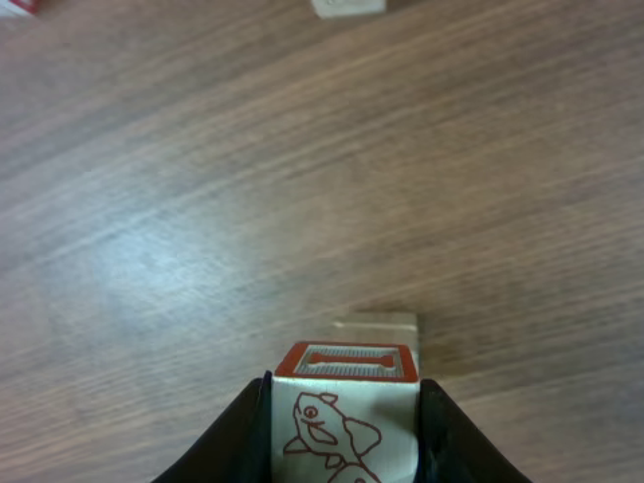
estimated depth of the surface at x=247, y=450 ... 7 centimeters.
distant one of the surface at x=128, y=93, the surface at x=595, y=126 ... The surface at x=128, y=93.
the surface at x=213, y=126 camera distance ... 21 centimeters.
camera-nearest of the surface at x=291, y=408 and the surface at x=509, y=86 ... The surface at x=291, y=408.
the surface at x=421, y=412 depth estimate ... 8 centimeters.
Distance (the surface at x=509, y=86, the surface at x=128, y=93) ... 18 centimeters.
